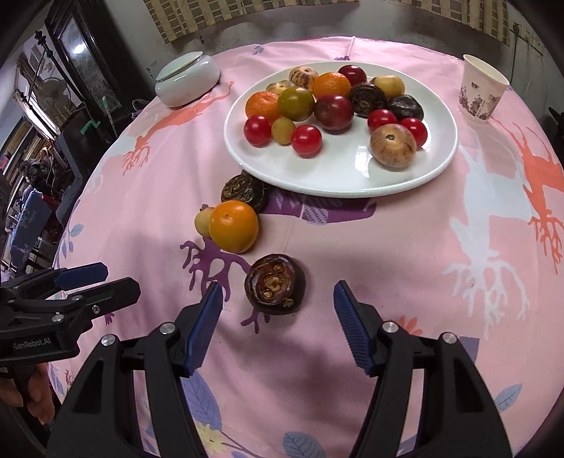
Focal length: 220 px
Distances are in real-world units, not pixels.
* **the spot at pixel (340, 226) → the spot at pixel (393, 191) length:** 2.0 inches.
* **the spot at pixel (408, 154) → the spot at pixel (233, 406) length:** 9.6 inches.
* **the spot at pixel (314, 396) → the spot at pixel (363, 343) length:** 3.4 inches.
* **more distant: the spot at pixel (408, 154) or the spot at pixel (314, 396):** The spot at pixel (408, 154).
